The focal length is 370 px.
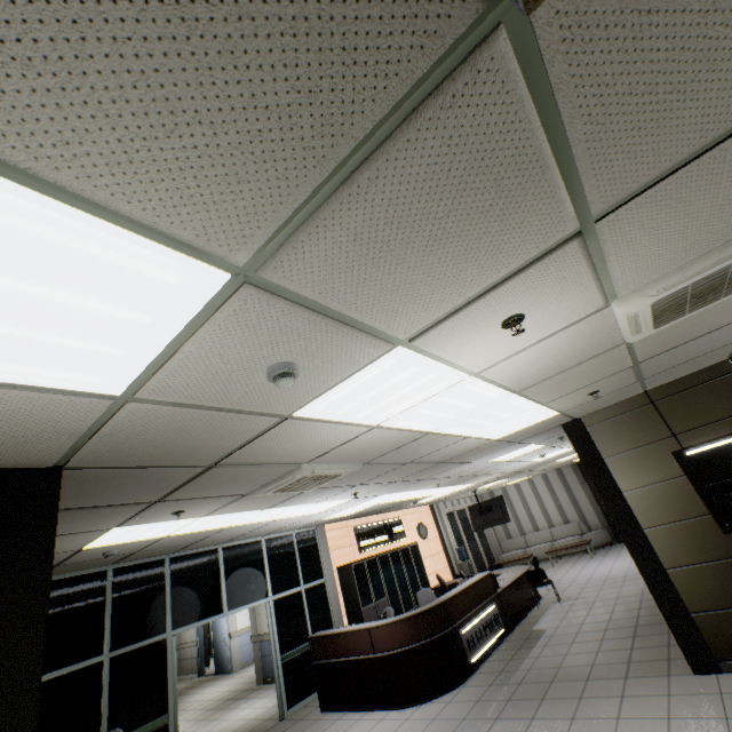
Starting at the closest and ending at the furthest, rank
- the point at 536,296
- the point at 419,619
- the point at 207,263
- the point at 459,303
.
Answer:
the point at 207,263, the point at 459,303, the point at 536,296, the point at 419,619

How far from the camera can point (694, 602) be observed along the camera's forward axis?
4605mm

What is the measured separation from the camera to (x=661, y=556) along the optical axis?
4879 mm

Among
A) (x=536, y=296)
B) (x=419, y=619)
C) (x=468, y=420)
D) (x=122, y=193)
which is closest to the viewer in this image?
(x=122, y=193)

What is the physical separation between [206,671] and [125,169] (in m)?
18.7

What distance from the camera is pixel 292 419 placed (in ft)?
8.47

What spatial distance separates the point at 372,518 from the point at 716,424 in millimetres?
9075

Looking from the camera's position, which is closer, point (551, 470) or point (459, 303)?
point (459, 303)

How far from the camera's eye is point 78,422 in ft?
6.04

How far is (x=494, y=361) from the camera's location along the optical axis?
8.72 feet

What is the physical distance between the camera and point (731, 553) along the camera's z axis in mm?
4492

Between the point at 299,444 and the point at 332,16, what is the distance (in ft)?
9.20

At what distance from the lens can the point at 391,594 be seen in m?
9.93

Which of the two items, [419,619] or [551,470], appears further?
[551,470]

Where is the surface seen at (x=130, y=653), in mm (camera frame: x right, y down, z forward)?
(-3775, 4620, 5879)

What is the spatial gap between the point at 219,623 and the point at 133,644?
8.85m

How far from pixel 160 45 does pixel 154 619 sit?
8.19 meters

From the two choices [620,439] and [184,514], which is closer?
[184,514]

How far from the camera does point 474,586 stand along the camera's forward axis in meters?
7.80

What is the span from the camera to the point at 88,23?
652 mm

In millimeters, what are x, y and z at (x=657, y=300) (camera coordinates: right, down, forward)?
(1839, -416, 2312)

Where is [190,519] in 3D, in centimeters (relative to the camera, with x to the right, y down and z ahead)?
(-224, 196, 467)

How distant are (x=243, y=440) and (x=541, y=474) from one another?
17.2 metres
